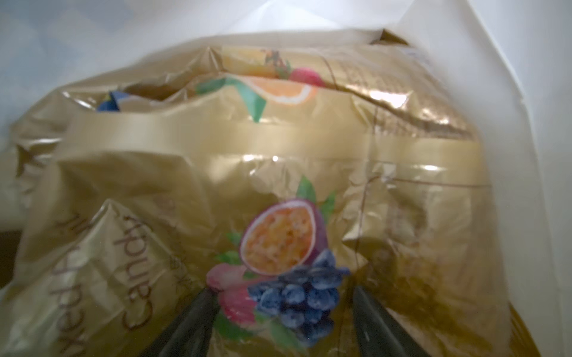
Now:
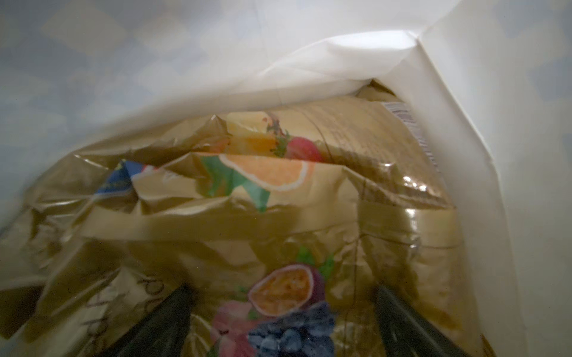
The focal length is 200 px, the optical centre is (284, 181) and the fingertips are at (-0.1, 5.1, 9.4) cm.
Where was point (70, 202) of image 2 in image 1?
[56, 140]
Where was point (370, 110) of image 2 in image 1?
[383, 51]
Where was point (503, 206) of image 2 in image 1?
[535, 152]
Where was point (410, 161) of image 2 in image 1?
[430, 92]
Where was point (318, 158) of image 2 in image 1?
[323, 85]
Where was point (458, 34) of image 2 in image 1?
out of view
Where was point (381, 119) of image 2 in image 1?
[396, 57]
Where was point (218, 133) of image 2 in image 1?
[213, 69]
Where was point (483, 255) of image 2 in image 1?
[509, 215]
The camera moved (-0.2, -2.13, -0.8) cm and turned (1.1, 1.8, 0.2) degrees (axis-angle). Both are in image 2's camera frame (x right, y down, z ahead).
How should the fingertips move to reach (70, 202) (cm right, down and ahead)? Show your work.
Same point in image 1: (56, 140)
Lens distortion: small
With the camera's turn undone = (56, 140) rotated by (-1.1, -1.8, -0.2) degrees = (42, 143)
Shift in y = 143 - 202 = -59 px
Pixels from centre = 143 - 181 = -38 px
Depth = (focal length · move down - pixels from centre · move ahead) / shift = (200 · (-2.13) - (-38) · (-0.8)) / (-59) = (-426 - 30.4) / (-59) = -456.4 / (-59) = 7.7 cm
Right of the camera = (x - centre x) · depth / focal length = (70 - 284) · 7.7 / 200 = -8.2 cm
Down from the camera = (y - centre y) · depth / focal length = (202 - 181) · 7.7 / 200 = 0.8 cm
Offset = (right, down, depth) - fingertips = (-8.2, 0.8, 7.7) - (-0.1, 5.1, 9.4) = (-8.1, -4.3, -1.7) cm
Would closing now pinch that exact spot? no
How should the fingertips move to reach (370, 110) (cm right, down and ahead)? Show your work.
Same point in image 1: (383, 51)
Lens distortion: small
With the camera's turn undone = (383, 51) rotated by (-1.1, -1.8, -0.2) degrees = (374, 58)
Shift in y = 58 - 110 = -52 px
Pixels from centre = 58 - 181 = -123 px
Depth = (focal length · move down - pixels from centre · move ahead) / shift = (200 · (-2.13) - (-123) · (-0.8)) / (-52) = (-426 - 98.4) / (-52) = -524.4 / (-52) = 10.1 cm
Right of the camera ≈ 4.3 cm
Down from the camera ≈ -3.4 cm
Offset = (right, down, depth) - fingertips = (4.3, -3.4, 10.1) - (-0.1, 5.1, 9.4) = (4.4, -8.5, 0.7) cm
Would closing now pinch that exact spot? no
